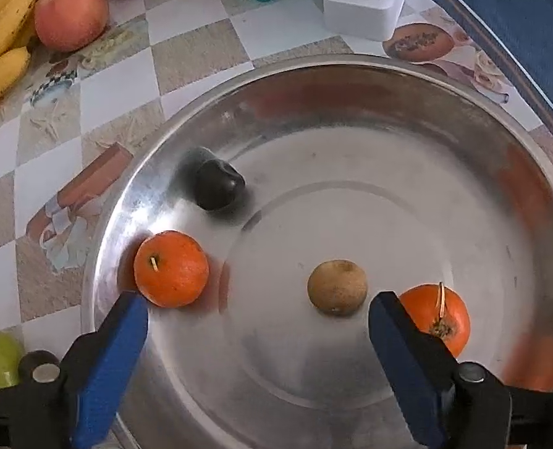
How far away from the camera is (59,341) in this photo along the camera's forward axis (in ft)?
0.632

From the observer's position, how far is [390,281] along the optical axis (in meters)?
0.177

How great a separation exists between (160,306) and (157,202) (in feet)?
0.183

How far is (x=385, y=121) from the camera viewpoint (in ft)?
0.652

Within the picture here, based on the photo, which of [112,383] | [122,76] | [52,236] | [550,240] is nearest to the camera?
[112,383]

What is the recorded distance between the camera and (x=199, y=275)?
0.172 m

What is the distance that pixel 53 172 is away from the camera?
0.237 m

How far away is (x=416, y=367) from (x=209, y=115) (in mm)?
163

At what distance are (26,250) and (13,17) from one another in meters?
0.228

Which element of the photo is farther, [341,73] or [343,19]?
[343,19]

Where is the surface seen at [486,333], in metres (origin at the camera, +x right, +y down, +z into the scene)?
(0.101, 0.053, 0.157)

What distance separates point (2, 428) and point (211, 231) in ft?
0.501

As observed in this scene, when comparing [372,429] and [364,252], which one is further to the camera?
[364,252]

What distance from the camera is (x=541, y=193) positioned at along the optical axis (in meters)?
0.148

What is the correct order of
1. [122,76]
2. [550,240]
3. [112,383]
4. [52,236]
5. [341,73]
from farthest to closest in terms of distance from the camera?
[122,76]
[52,236]
[341,73]
[550,240]
[112,383]

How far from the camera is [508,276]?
0.162 metres

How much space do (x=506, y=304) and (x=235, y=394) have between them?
13.8 cm

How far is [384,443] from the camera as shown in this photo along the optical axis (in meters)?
0.149

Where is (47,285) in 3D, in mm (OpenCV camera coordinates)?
(-145, 41, 208)

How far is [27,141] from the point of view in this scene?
0.255 metres

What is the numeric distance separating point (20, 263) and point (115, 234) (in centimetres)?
10.4

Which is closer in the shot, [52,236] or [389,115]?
[389,115]

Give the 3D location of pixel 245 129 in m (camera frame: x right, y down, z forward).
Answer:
(-0.017, -0.053, 0.206)
